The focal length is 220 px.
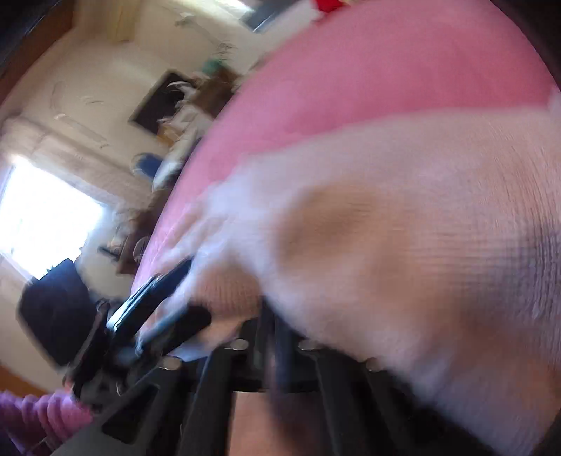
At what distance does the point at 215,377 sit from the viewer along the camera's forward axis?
0.206 ft

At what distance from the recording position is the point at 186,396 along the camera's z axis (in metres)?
0.06

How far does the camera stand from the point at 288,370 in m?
0.07

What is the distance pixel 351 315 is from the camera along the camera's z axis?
0.257 feet

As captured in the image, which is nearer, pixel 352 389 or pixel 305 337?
pixel 352 389

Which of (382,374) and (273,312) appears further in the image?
(273,312)

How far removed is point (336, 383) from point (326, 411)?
12mm

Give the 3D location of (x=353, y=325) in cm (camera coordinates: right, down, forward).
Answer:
(3.1, 3.3, 7.7)

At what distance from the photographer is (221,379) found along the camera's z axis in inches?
2.43

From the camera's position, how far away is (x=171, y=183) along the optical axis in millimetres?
1324

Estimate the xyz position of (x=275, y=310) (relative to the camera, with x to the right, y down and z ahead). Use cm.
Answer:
(-0.1, 3.5, 10.5)

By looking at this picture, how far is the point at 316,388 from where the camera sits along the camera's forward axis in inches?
2.56

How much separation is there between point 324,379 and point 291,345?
0.96 inches

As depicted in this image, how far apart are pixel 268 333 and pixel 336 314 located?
0.108 ft

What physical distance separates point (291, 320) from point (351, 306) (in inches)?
1.17

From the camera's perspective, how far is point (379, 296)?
7.5 centimetres

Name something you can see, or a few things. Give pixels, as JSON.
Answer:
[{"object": "garment", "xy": [421, 228]}, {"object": "purple sleeve", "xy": [35, 414]}, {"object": "bright window", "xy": [46, 218]}]
